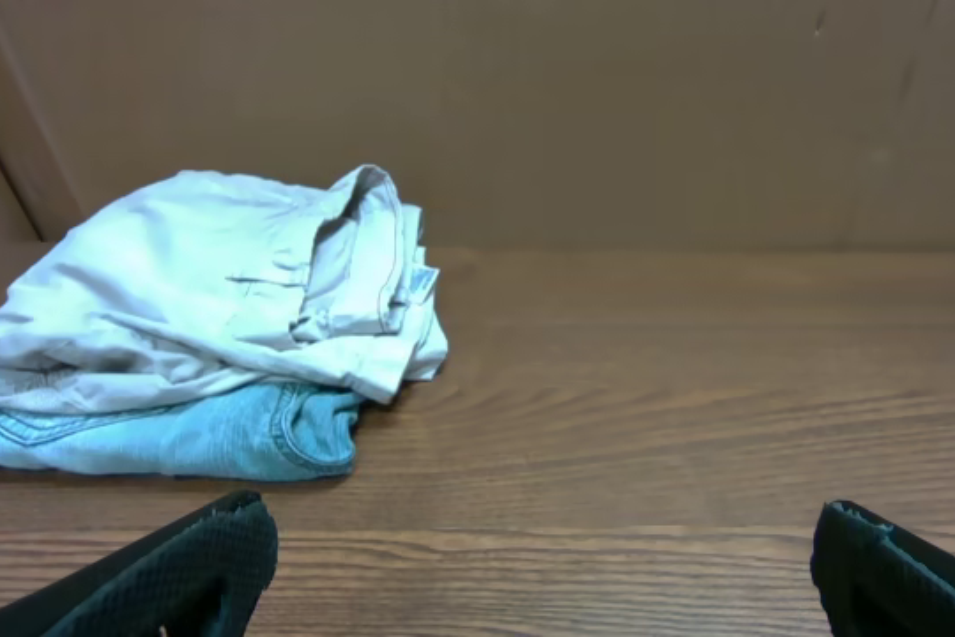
What is the forward (approach-axis) distance from the jaw tips to the shorts located at 207,294, in m? Just the number. 0.272
What is the lateral distance, with direction, from the gripper tips to the shorts located at 207,294, in m? 0.222 to the left
